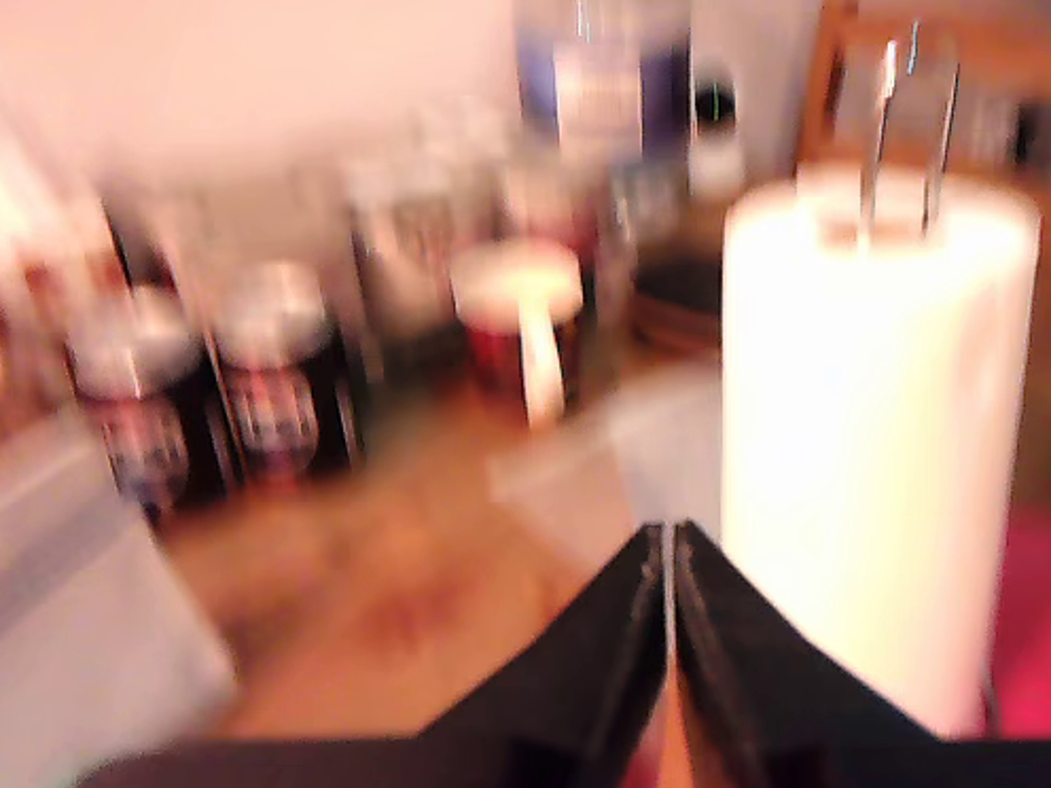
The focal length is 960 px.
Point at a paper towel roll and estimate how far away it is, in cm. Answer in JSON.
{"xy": [871, 359], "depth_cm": 28.9}
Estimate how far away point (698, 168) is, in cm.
95.8
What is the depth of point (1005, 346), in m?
0.310
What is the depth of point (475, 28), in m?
0.827
